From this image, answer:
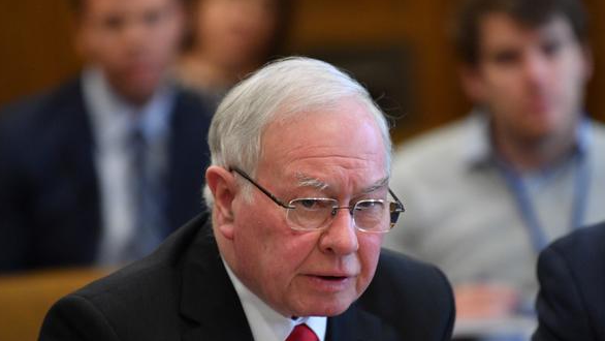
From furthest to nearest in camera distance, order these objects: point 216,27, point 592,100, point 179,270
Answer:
point 592,100 → point 216,27 → point 179,270

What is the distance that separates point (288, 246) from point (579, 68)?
12.4 feet

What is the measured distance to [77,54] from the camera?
1254cm

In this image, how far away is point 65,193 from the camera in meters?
8.08

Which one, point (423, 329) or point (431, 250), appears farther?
point (431, 250)

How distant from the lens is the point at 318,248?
166 inches

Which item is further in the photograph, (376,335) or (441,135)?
(441,135)

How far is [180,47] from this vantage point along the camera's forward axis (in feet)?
32.9

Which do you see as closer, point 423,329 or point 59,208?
point 423,329

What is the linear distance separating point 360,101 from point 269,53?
5.65 m

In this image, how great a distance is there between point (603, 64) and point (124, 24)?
3638 mm

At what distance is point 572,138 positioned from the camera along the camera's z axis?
7.96 meters

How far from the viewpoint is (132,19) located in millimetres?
8608

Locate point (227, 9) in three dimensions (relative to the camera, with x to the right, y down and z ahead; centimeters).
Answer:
(-30, -64, 1002)

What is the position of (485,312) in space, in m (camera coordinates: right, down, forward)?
(0.51, 0.39, 6.99)

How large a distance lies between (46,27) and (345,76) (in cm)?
822

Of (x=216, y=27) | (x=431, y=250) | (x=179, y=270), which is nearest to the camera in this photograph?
(x=179, y=270)

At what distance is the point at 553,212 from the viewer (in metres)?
7.78

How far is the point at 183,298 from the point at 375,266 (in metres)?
0.36

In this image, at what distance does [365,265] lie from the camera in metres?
4.31

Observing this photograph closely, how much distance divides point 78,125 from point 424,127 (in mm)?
4140

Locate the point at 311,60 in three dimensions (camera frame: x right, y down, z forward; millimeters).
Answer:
(16, -196, 4488)

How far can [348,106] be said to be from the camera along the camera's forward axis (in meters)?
4.26
